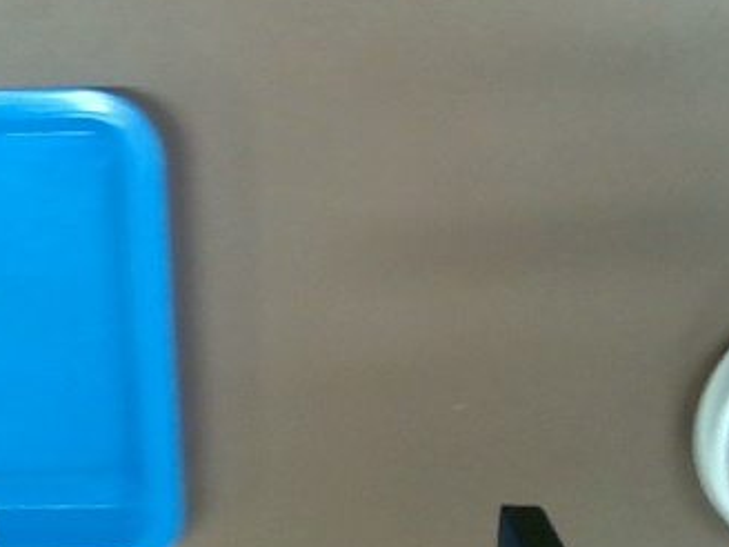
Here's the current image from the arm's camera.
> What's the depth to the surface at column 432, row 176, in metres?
That's 0.455 m.
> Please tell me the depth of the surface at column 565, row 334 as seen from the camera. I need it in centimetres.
It's roughly 48.3 cm from the lens.
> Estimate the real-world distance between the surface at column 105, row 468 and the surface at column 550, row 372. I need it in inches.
They're about 10.1 in apart.
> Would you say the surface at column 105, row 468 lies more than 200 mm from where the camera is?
Yes.
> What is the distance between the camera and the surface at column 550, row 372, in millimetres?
Approximately 489 mm.
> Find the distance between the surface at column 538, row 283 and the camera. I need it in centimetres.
Looks like 47.4 cm.
